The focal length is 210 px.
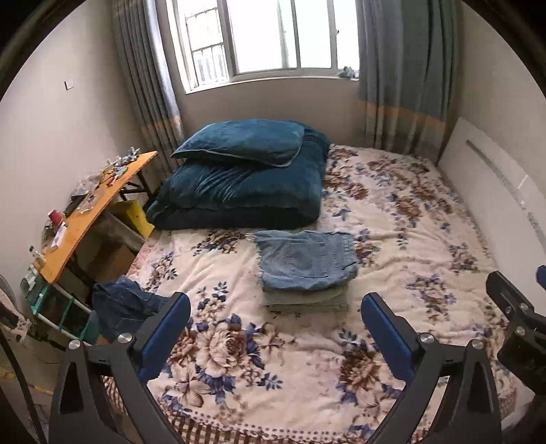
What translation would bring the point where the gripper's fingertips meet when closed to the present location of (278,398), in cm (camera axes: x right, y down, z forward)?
(2.1, 42.9, 31.4)

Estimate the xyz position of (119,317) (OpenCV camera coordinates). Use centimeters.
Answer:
(-52.0, 30.1, 54.1)

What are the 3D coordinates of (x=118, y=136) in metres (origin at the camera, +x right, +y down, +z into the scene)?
(-1.295, -0.793, 1.316)

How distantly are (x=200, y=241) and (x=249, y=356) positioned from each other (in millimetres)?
525

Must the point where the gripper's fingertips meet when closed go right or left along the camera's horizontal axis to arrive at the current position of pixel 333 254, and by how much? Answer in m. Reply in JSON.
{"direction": "right", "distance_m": 0.191}

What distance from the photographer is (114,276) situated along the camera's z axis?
1.14 metres

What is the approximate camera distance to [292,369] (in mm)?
506

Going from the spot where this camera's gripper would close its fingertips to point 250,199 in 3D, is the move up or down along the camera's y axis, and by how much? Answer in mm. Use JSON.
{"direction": "up", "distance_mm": 156}

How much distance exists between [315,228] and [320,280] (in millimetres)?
336

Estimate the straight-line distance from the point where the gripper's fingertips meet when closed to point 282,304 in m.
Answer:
0.55

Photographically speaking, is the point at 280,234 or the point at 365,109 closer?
the point at 280,234

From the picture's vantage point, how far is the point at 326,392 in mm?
442

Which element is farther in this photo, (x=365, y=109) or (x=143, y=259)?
(x=365, y=109)

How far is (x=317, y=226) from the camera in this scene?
2.891 ft

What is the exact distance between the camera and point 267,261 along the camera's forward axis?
0.65 metres

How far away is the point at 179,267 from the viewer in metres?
0.79

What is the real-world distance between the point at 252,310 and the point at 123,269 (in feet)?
3.84

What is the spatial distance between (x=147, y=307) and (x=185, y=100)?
5.253 ft

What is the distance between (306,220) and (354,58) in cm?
128.5

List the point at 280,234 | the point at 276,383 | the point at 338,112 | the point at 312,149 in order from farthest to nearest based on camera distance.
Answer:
the point at 338,112 > the point at 312,149 > the point at 280,234 > the point at 276,383

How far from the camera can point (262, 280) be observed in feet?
1.98

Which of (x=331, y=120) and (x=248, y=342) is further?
(x=331, y=120)

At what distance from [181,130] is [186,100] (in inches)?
10.54

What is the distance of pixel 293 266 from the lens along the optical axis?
0.63 m

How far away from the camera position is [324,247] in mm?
653

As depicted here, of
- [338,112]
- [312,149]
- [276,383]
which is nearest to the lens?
[276,383]

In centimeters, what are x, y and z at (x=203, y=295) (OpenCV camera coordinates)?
(-24.0, 23.5, 70.0)
